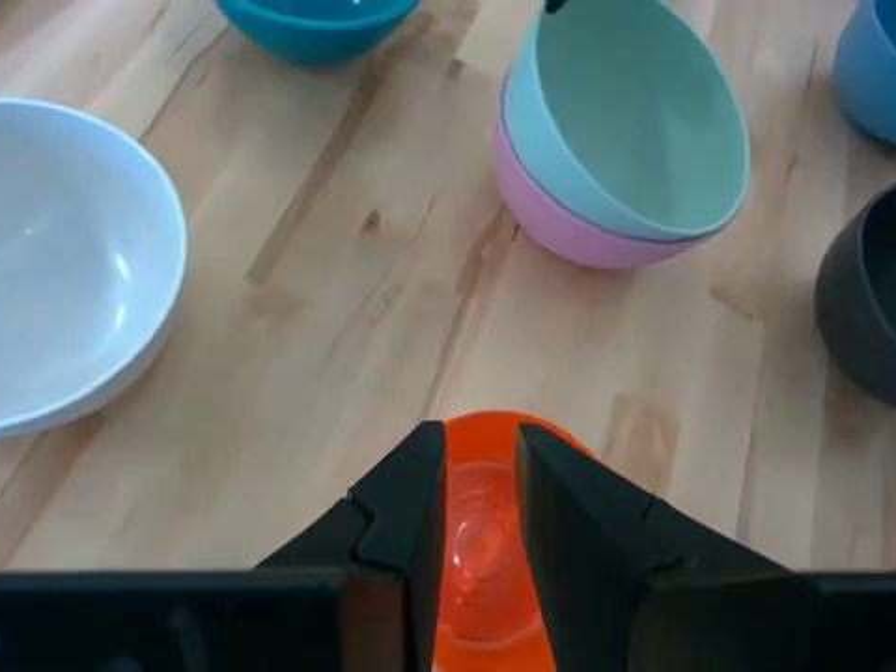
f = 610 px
closest to end effector among the pink bowl located at column 560, row 232 and the blue bowl located at column 316, row 30: The pink bowl.
in-hand camera vertical offset from the gripper's centerline to the white bowl located at column 4, row 217: 0.012 m up.
the white bowl located at column 4, row 217 left or right of hand: Left.
